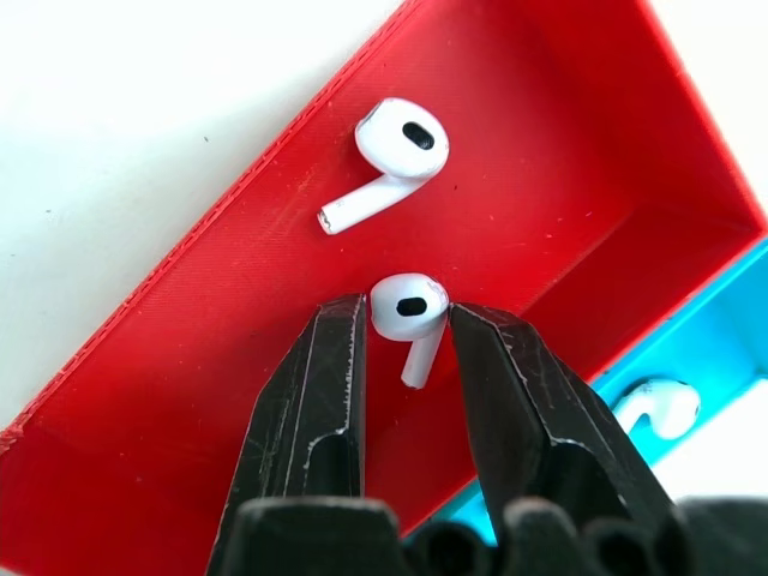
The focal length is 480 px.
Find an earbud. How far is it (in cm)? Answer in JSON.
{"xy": [401, 138], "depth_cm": 8.6}
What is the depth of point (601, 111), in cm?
9.6
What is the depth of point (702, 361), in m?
0.133
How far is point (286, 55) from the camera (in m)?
0.090
